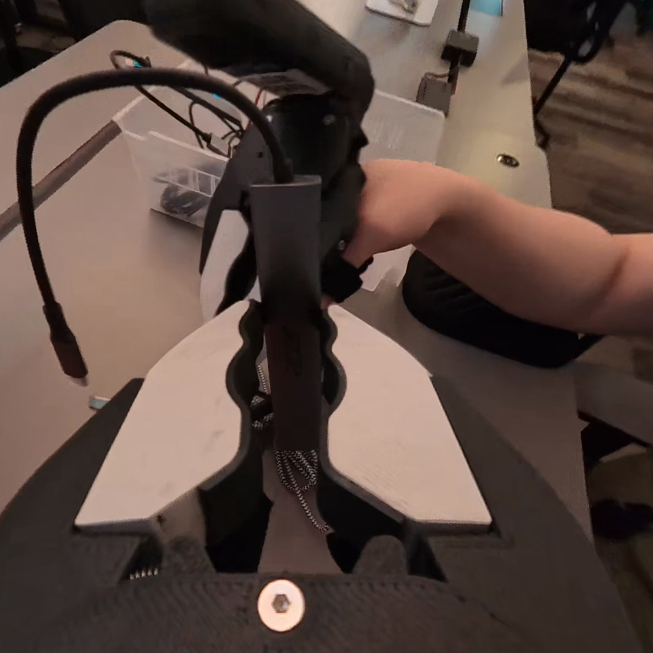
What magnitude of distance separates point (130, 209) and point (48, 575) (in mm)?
434

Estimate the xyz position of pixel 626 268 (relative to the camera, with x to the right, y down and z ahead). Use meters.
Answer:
(0.264, -0.051, 0.377)

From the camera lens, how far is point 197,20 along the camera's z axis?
13.3 centimetres

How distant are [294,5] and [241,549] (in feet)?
0.989

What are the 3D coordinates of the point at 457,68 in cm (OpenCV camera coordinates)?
(26.6, -54.2, 86.3)

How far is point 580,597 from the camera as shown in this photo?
57 mm

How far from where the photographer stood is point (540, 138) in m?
2.276

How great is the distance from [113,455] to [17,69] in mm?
2223

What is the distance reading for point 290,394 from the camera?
15.8cm

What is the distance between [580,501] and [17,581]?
396mm

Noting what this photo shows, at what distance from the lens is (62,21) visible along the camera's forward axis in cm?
194.4

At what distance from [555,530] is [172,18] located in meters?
0.184

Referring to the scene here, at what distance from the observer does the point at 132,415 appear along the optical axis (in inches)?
3.13

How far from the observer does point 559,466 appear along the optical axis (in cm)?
35.2

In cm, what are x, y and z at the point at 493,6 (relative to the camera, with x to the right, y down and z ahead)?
(46.3, -90.5, 117.8)

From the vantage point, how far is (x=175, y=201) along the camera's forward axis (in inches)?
15.67

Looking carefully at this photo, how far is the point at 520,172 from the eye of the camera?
2.057ft

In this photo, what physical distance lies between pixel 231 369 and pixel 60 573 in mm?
51
